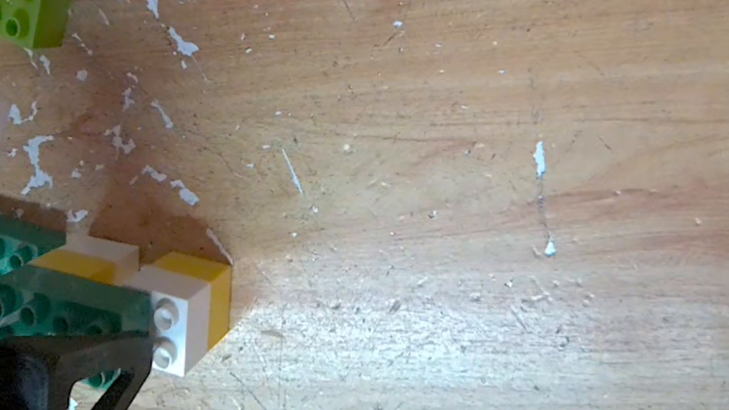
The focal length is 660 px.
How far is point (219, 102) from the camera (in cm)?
29.2
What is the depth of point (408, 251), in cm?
27.3
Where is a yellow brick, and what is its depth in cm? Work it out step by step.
Position in the image: (66, 261)
Opposite edges: (42, 255), (115, 274)
Apparent size = √((115 − 42)² + (274 − 255)²) = 75 px
Actual size ≈ 3.4 cm
Depth = focal length × actual size / apparent size = 660 × 3.4 / 75 = 29.9 cm
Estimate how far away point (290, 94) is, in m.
0.281
